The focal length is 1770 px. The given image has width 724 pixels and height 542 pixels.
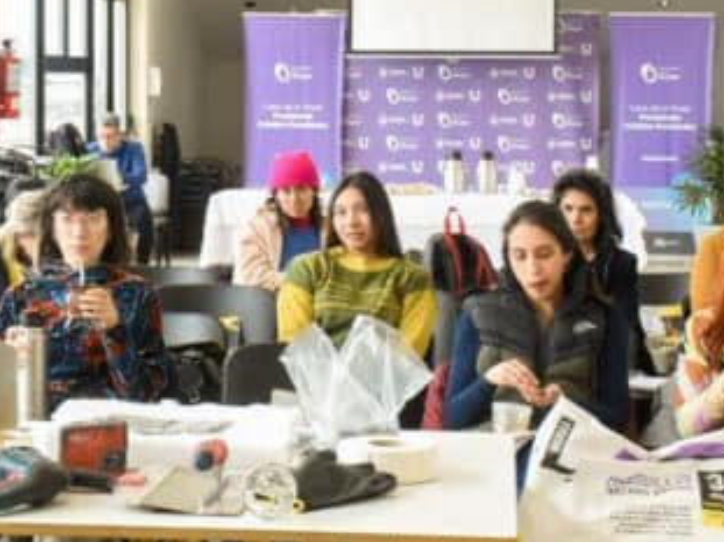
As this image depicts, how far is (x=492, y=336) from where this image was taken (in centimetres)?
444

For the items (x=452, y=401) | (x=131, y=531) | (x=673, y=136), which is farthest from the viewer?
(x=673, y=136)

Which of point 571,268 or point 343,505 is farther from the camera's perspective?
point 571,268

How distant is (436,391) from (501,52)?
1069 centimetres

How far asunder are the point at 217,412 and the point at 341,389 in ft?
1.27

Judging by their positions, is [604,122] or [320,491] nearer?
[320,491]

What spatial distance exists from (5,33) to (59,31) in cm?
141

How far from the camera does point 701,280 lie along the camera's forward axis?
15.7 feet

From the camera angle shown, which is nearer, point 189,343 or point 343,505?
point 343,505

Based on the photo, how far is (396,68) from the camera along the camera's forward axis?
1532cm

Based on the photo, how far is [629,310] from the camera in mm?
4726

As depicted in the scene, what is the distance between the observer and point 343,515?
2926 mm

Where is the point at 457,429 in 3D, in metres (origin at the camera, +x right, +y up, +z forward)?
(0.24, -0.40, 4.47)

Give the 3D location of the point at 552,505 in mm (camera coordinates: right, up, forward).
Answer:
(364, -448, 3391)

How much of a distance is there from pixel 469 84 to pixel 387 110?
28.9 inches

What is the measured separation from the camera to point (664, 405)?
4.70 metres

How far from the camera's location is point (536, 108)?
1533 centimetres

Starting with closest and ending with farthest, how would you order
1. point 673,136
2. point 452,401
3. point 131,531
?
point 131,531, point 452,401, point 673,136

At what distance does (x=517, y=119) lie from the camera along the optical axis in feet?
50.4

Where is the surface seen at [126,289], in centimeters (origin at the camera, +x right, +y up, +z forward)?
(-59, -5, 446)

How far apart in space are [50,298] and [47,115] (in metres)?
9.35

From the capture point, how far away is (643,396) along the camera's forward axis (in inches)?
197

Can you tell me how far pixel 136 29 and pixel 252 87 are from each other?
55.0 inches
